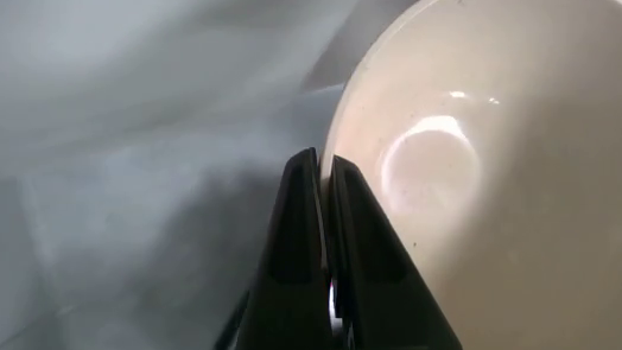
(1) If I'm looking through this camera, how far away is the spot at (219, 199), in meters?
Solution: 0.663 meters
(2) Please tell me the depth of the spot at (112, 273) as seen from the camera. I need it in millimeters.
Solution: 615 millimeters
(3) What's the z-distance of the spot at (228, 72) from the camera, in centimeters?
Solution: 34.3 centimeters
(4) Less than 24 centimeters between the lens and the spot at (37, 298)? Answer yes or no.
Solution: no
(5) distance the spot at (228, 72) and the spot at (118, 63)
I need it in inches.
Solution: 4.1 inches
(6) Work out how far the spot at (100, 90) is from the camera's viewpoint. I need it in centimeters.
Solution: 28.7 centimeters
